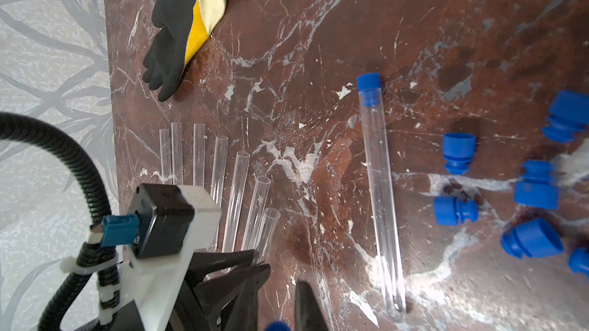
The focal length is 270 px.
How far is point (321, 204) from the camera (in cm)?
23.6
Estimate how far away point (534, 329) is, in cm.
14.0
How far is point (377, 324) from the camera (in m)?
0.203
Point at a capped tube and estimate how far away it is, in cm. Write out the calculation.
Pixel: (376, 188)
Edge pixels: (368, 74), (396, 319)
Apparent span = sqrt((396 - 368)^2 + (319 - 74)^2) = 247 px
Physical span ≈ 16.4 cm
Distance from the camera = focal length * physical span / apparent span = 270 * 16.4 / 247 = 17.9 cm
